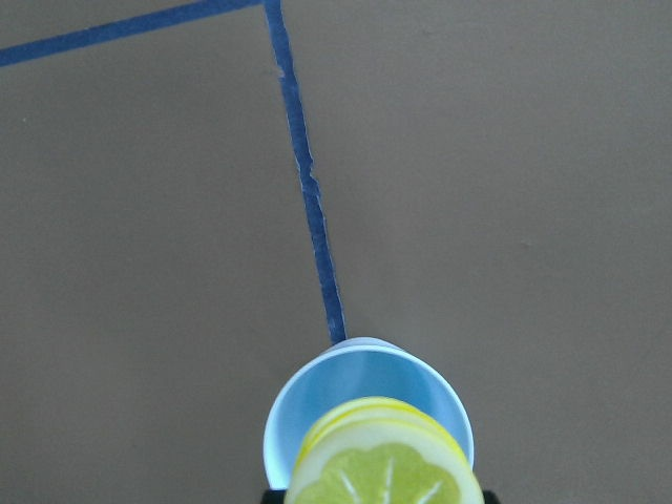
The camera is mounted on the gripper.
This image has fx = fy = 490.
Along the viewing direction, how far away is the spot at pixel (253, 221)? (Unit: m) 0.267m
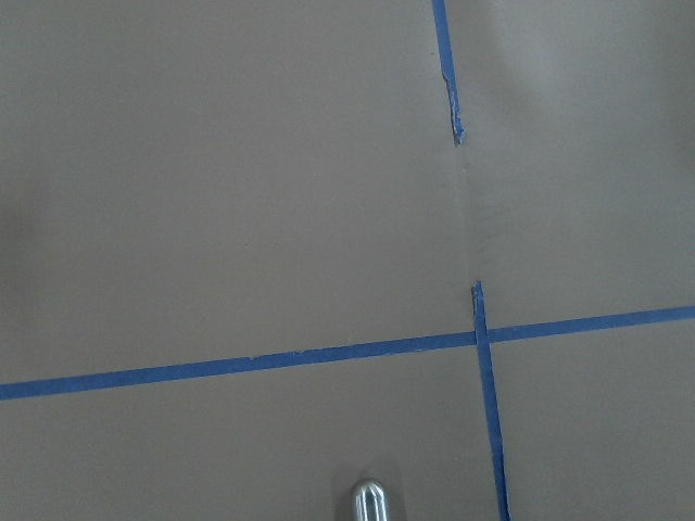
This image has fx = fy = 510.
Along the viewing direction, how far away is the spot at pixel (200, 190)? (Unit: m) 0.354m
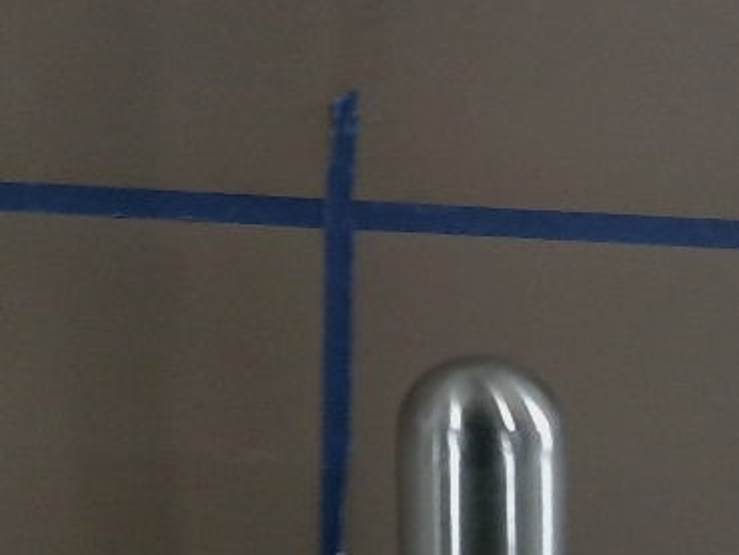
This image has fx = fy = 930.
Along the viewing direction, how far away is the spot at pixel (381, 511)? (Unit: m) 0.313m
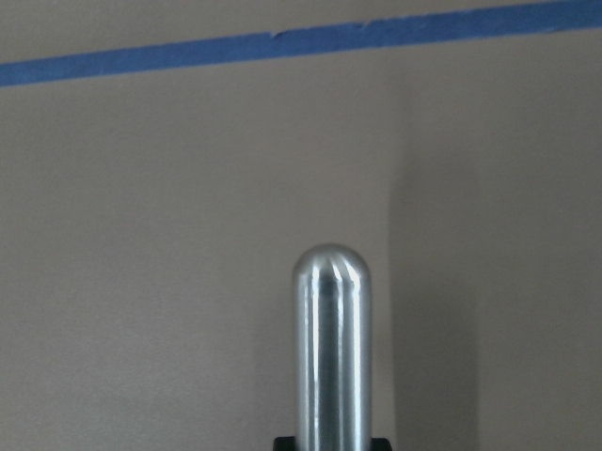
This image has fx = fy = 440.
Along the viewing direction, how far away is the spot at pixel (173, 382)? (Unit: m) 0.204m
